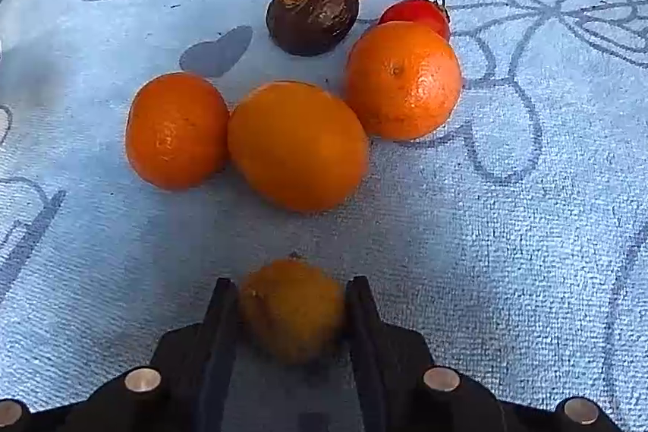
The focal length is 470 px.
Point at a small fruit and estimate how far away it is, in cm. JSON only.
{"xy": [293, 310], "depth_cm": 10.8}
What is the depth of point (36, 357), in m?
0.124
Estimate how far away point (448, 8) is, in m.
0.203
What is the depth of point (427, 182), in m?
0.148
